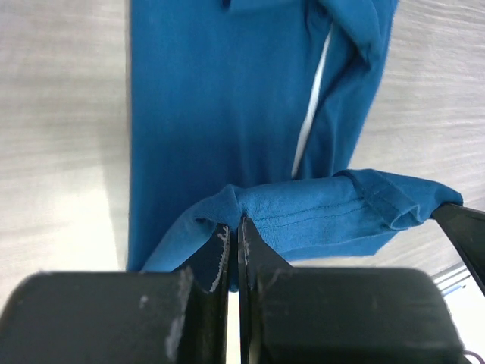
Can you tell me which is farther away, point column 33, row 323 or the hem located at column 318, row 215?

the hem located at column 318, row 215

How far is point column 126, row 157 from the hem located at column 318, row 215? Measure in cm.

12.6 cm

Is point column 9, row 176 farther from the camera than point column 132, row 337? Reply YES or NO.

YES

